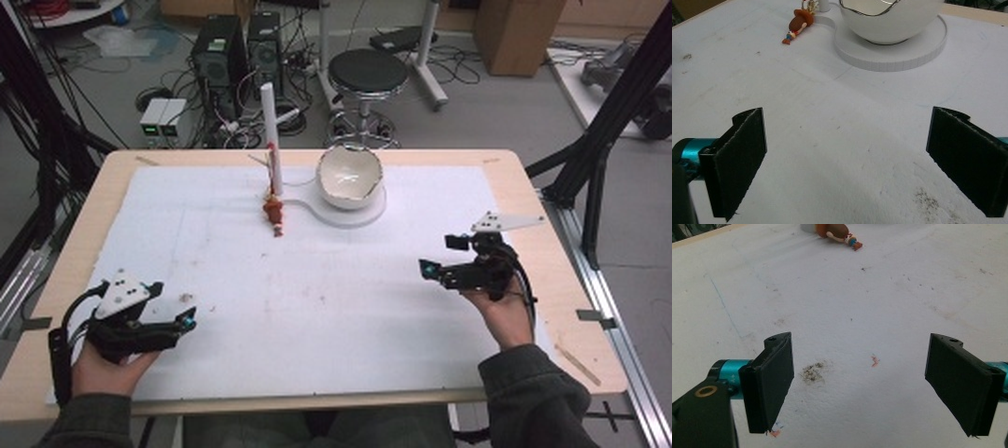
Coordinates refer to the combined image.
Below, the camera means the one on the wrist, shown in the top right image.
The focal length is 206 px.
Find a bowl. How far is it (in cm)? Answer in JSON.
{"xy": [888, 19], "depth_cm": 23.4}
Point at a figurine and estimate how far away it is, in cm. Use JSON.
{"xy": [796, 23], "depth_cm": 36.2}
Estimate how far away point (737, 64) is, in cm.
34.6
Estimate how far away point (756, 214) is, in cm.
18.3
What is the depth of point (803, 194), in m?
0.19
